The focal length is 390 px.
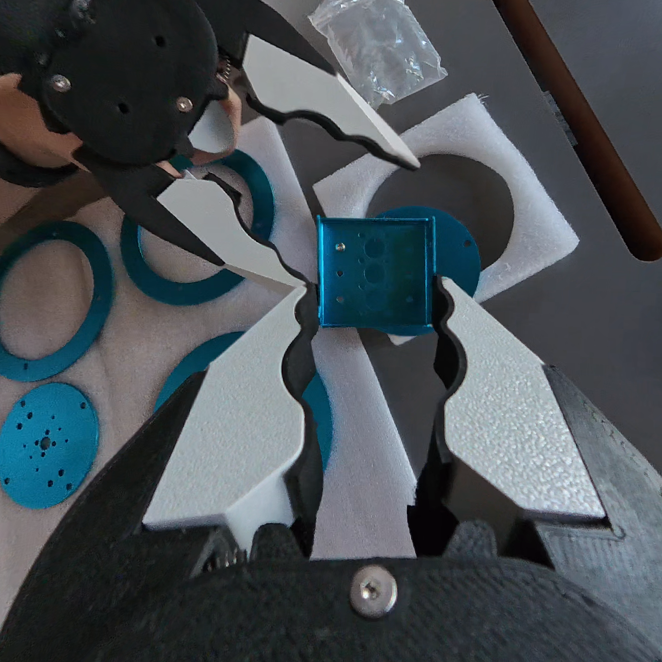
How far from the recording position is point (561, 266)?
0.680 ft

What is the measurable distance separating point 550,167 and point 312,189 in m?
0.15

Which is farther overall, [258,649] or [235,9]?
[235,9]

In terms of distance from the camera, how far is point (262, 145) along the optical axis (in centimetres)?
28.2

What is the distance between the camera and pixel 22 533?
28.7 cm

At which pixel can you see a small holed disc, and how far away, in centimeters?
(47, 444), 29.5 centimeters

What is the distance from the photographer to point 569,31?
227 millimetres

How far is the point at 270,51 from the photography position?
0.568 feet

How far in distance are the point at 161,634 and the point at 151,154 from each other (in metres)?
0.18

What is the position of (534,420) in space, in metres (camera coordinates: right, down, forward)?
(0.041, 0.018, 0.075)

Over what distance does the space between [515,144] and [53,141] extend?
0.26 meters

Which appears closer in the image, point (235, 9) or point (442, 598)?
point (442, 598)

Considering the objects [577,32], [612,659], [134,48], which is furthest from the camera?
[577,32]

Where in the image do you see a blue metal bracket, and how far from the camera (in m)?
(375, 274), 0.152 m

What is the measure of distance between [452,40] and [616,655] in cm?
32.1

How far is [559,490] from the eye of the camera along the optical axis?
63 mm

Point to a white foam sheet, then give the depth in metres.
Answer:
[21, 538], 0.287 metres

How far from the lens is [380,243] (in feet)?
0.50

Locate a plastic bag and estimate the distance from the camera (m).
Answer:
(377, 36), 0.259 m

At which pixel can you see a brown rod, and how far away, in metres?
(539, 51), 0.234 metres

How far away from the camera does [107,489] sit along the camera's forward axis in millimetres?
73

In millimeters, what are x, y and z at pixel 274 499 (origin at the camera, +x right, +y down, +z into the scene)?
(-9, 29, 71)
